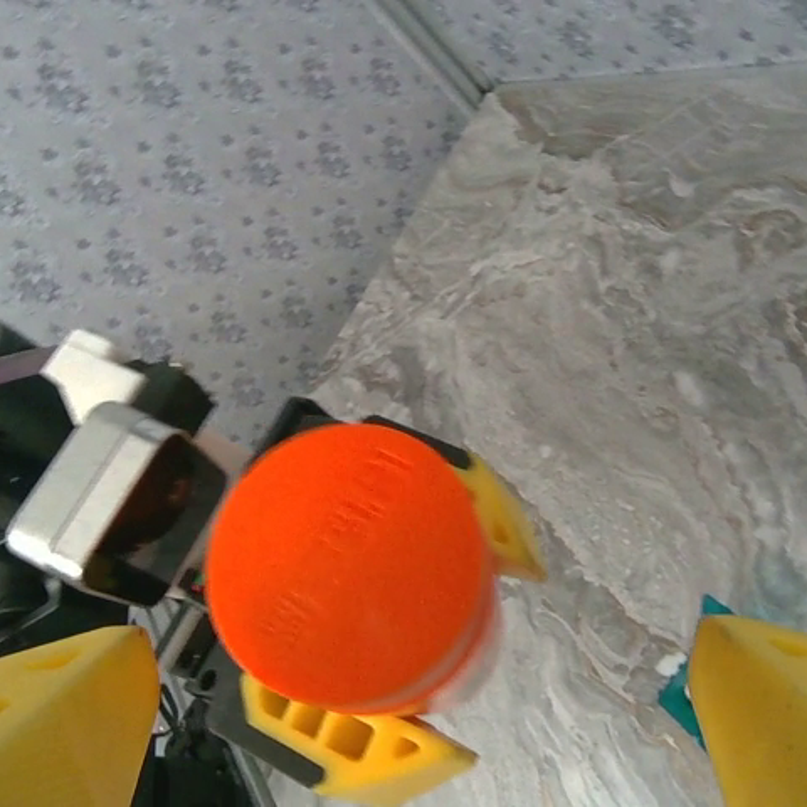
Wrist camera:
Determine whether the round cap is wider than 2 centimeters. yes
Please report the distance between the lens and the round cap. 11.2 centimeters
